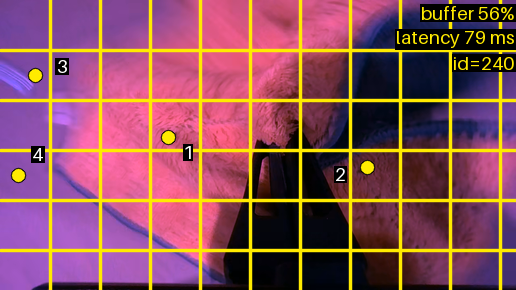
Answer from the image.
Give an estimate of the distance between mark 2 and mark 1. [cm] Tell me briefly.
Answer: Between mark 2 and mark 1, the distance is 9.6 centimetres.
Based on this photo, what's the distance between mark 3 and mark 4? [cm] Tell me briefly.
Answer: A straight line from mark 3 to mark 4 would be 6.0 centimetres long.
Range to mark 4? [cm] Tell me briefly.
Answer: From the lens, mark 4 is about 15.5 centimetres away.
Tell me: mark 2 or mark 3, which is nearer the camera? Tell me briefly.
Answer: Looking at mark 2 and mark 3, the camera sits closer to mark 2.
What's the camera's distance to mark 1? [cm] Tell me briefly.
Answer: Seen from the camera, mark 1 lies at a depth of 13.3 centimetres.
